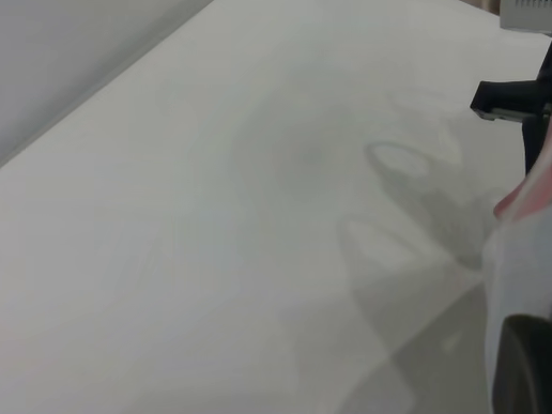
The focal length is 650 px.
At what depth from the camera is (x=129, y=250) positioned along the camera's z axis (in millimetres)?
388

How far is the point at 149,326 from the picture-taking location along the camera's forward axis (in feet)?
1.15

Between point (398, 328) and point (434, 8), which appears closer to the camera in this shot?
point (398, 328)

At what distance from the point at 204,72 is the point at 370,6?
0.22 metres

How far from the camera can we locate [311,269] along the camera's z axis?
1.288 feet

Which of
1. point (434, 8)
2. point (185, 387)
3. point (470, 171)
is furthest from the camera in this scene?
point (434, 8)

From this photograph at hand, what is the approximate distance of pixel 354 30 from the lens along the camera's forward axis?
0.62m

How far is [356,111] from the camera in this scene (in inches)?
20.38

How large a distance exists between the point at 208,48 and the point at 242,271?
248 millimetres

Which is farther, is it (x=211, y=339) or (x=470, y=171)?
(x=470, y=171)

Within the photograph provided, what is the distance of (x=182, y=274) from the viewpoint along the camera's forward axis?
0.38m

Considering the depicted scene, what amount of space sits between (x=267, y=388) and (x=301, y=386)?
17 mm

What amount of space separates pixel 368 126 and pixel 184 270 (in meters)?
0.20

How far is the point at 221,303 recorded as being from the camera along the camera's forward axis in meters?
0.37

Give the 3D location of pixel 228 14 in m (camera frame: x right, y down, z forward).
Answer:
(-0.043, -0.176, 0.604)

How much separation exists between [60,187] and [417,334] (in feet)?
0.77

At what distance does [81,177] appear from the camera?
1.408 feet

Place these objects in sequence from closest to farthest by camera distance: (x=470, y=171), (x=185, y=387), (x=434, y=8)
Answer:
(x=185, y=387) < (x=470, y=171) < (x=434, y=8)

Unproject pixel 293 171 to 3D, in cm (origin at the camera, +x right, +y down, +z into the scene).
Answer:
(1.2, -2.5, 45.4)

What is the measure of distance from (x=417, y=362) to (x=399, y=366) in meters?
0.01

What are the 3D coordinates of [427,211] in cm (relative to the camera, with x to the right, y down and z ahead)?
(10.3, 0.3, 44.3)

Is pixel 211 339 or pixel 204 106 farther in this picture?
pixel 204 106

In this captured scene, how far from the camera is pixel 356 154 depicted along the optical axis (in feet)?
1.56
